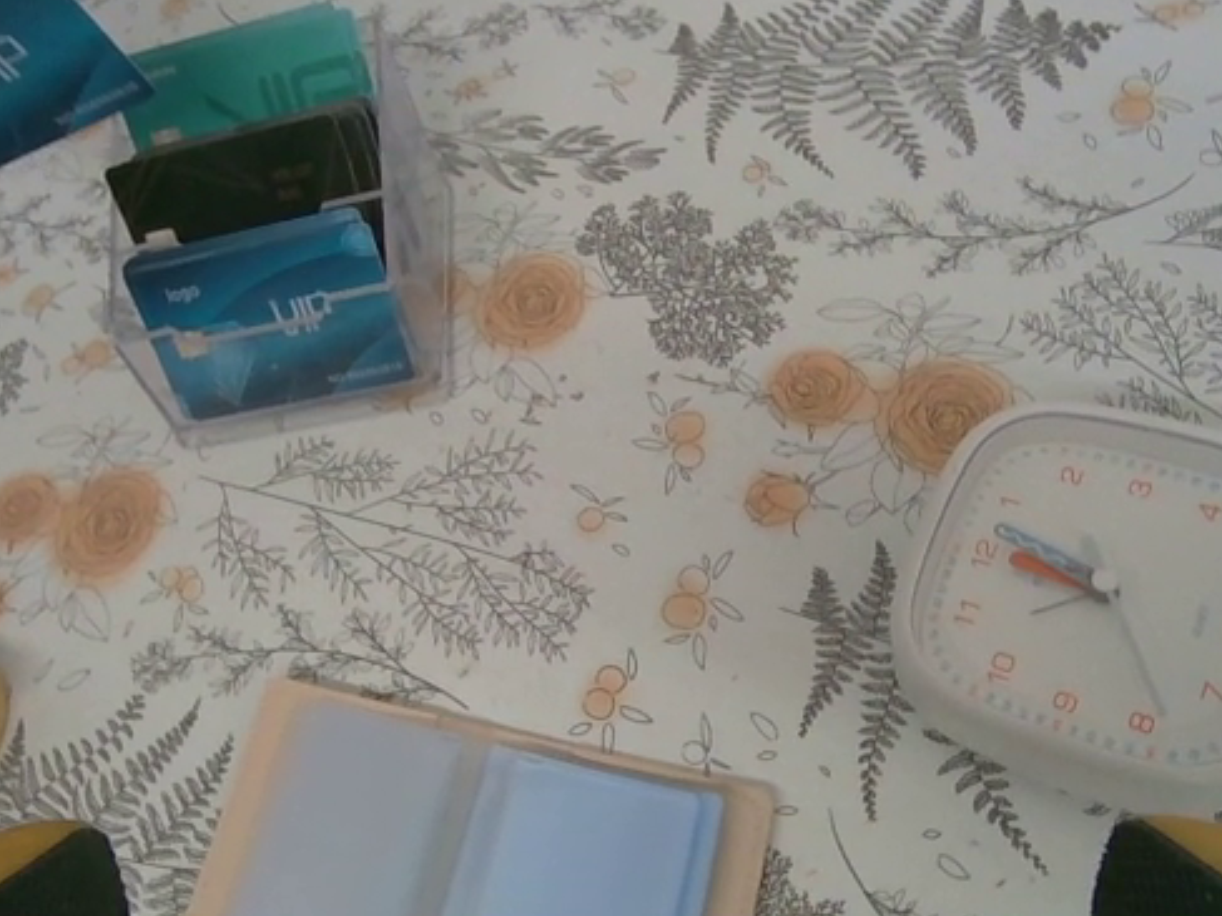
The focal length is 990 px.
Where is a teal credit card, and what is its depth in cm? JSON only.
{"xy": [277, 66], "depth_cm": 33.6}
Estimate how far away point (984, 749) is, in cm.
24.5
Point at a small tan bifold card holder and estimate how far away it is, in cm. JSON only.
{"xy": [460, 914], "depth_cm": 27.0}
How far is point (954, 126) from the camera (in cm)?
33.9
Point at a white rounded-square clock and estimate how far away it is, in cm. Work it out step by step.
Location: (1117, 601)
Edges: (1082, 796), (1160, 420)
Span in the image = √((1160 − 1082)² + (796 − 420)²) = 384 px
Real span ≈ 9.4 cm
Depth = focal length × real span ÷ span in the image = 990 × 9.4 ÷ 384 = 24.2 cm
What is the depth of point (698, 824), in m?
0.261
